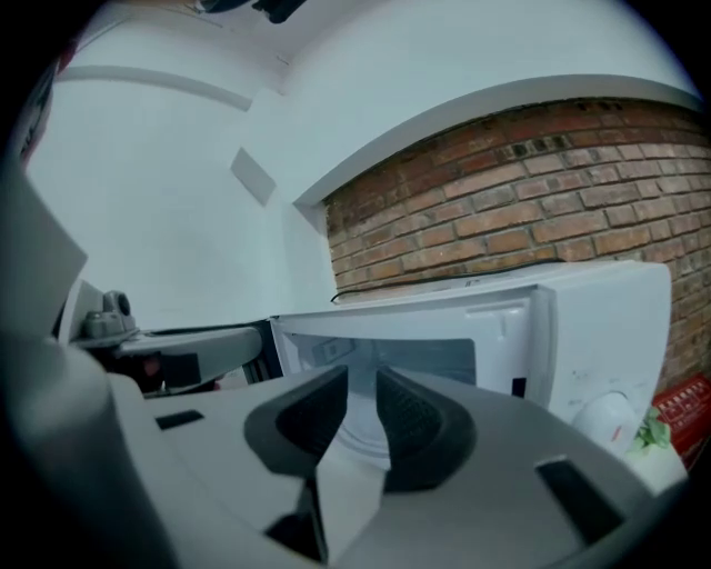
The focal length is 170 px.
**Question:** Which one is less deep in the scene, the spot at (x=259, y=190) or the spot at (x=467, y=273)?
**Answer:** spot at (x=467, y=273)

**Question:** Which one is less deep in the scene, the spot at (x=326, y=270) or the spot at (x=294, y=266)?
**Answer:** spot at (x=294, y=266)

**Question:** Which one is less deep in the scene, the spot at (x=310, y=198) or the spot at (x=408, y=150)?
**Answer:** spot at (x=408, y=150)

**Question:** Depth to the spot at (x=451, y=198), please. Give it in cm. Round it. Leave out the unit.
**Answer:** 40

